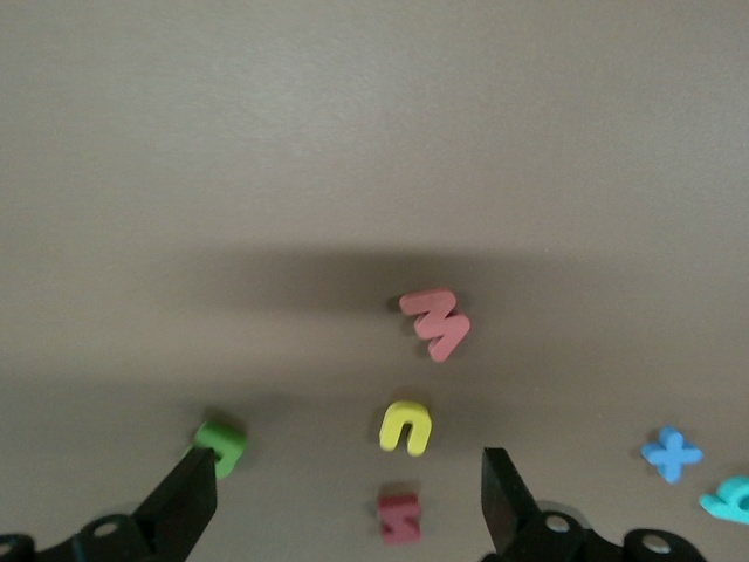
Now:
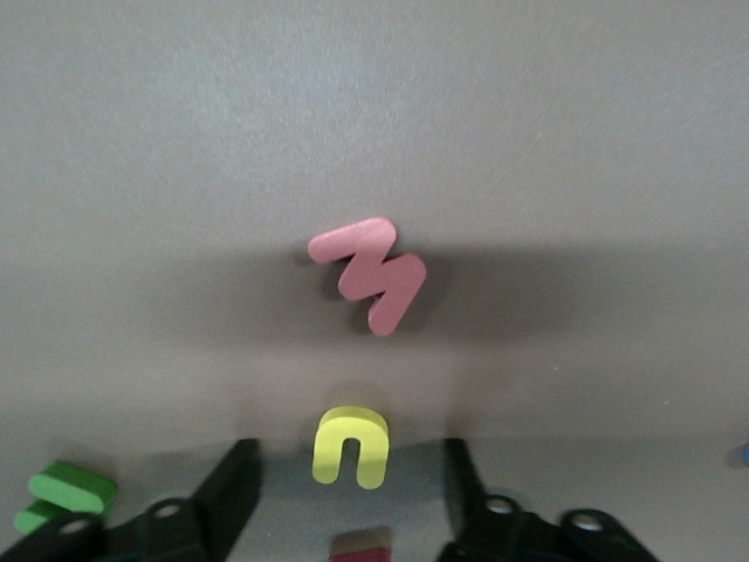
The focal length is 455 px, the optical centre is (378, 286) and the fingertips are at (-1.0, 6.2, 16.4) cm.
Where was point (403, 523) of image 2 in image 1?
[429, 478]
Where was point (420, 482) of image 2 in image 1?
[447, 452]
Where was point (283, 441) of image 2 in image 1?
[361, 420]
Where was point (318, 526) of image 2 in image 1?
[375, 476]
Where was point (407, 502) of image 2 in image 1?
[435, 464]
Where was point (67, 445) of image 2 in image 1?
[209, 409]
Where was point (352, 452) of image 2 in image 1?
[405, 431]
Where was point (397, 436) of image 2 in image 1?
[437, 420]
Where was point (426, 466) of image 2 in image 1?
[451, 442]
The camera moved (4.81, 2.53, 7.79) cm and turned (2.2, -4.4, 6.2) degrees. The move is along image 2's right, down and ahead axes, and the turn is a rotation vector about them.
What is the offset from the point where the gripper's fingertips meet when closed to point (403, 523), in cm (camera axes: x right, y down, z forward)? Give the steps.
Match in image 1: (429, 478)
Lens distortion: small
Without the rotation = (429, 478) rotated by (-2.2, 4.4, -6.2) degrees = (488, 493)
Parallax in x = 488 - 403 = 85 px
Pixels from centre = 488 - 378 = 110 px
Depth = (focal length * move right - pixels from centre * move ahead) / parallax = (455 * 4.81 - 110 * 7.79) / 85 = (2188.55 - 856.9) / 85 = 1331.65 / 85 = 15.7 cm
Right of the camera = (x - centre x) * depth / focal length = (403 - 378) * 15.7 / 455 = 0.9 cm
Down from the camera = (y - centre y) * depth / focal length = (523 - 286) * 15.7 / 455 = 8.2 cm
Offset = (right, down, depth) - fingertips = (0.9, 8.2, 15.7) - (-1.0, 6.2, 16.4) = (1.9, 2.0, -0.7) cm
Between the fingers? no
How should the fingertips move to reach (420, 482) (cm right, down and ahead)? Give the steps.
Match in image 1: (447, 452)
Lens distortion: small
Without the rotation = (447, 452) rotated by (-2.2, 4.4, -6.2) degrees = (504, 464)
Parallax in x = 504 - 420 = 84 px
Pixels from centre = 504 - 378 = 126 px
Depth = (focal length * move right - pixels from centre * move ahead) / parallax = (455 * 4.81 - 126 * 7.79) / 84 = (2188.55 - 981.54) / 84 = 1207.01 / 84 = 14.4 cm
Right of the camera = (x - centre x) * depth / focal length = (420 - 378) * 14.4 / 455 = 1.3 cm
Down from the camera = (y - centre y) * depth / focal length = (482 - 286) * 14.4 / 455 = 6.2 cm
Offset = (right, down, depth) - fingertips = (1.3, 6.2, 14.4) - (-1.0, 6.2, 16.4) = (2.3, 0.0, -2.0) cm
Between the fingers? maybe
